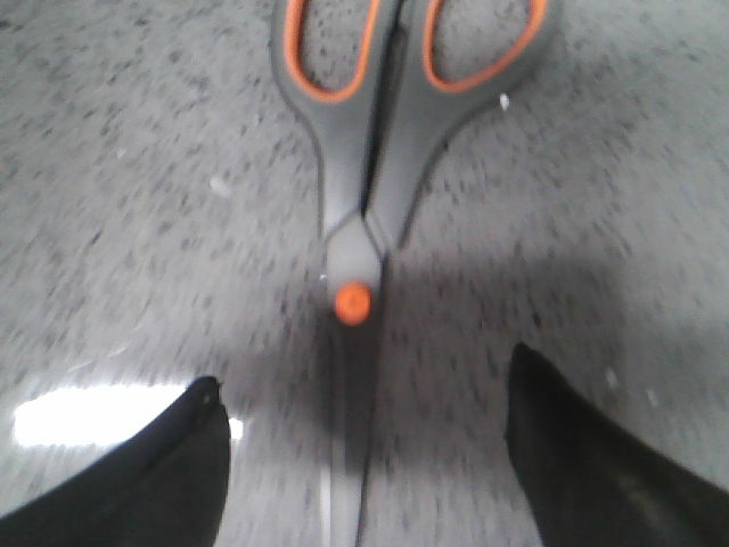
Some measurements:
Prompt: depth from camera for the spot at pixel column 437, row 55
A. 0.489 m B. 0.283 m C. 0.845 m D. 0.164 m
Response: D.

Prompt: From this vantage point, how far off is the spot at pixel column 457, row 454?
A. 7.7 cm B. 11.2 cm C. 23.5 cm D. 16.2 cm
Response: D.

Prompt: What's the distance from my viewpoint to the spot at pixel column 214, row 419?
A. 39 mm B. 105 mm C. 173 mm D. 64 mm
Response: B.

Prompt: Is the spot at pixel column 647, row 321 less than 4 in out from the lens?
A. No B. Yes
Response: A.

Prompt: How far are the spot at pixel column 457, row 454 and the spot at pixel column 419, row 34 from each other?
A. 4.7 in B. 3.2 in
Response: A.

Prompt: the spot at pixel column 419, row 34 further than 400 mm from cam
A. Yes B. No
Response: B.

